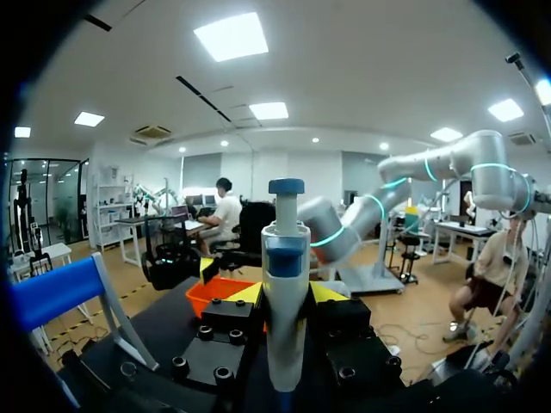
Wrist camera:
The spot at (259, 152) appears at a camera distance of 5242 mm.
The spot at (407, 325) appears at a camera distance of 1178 mm.
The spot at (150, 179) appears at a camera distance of 4329 mm.
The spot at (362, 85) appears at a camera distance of 1828 mm.
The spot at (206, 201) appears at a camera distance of 5500 mm.
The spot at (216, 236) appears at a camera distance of 2513 mm.
